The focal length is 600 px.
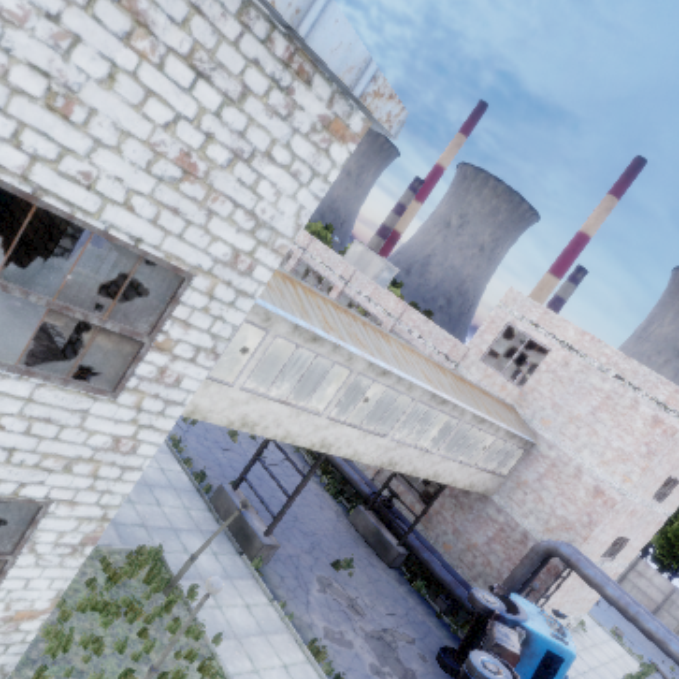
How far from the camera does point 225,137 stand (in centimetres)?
753

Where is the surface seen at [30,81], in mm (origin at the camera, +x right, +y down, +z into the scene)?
(-3005, -2489, 6085)

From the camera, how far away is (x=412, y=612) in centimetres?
2156

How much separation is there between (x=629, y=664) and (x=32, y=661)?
32565mm

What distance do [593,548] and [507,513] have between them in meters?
3.74

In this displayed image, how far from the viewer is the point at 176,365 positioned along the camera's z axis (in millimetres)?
8796

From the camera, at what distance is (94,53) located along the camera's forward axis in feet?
20.6

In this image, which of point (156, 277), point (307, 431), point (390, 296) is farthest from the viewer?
point (390, 296)

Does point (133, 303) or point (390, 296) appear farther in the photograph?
point (390, 296)

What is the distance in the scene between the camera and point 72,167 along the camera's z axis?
6.68m

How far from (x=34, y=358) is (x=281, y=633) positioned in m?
10.0

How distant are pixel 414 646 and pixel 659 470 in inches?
482

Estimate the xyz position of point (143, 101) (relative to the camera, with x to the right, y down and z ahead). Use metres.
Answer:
(-2.14, -2.56, 6.78)

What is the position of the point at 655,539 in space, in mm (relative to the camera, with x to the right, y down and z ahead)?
(23515, 14972, 43173)

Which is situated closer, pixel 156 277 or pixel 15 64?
pixel 15 64

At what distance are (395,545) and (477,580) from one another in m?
4.02

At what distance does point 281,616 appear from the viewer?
1637 cm

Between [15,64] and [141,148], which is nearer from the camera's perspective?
[15,64]

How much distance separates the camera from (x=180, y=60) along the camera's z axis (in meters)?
6.80

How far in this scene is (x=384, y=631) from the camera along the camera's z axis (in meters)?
19.1

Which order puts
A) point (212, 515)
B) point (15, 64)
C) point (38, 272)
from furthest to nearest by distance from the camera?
1. point (212, 515)
2. point (38, 272)
3. point (15, 64)

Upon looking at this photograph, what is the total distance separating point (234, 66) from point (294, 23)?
0.83 metres

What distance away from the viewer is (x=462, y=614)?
79.4 feet
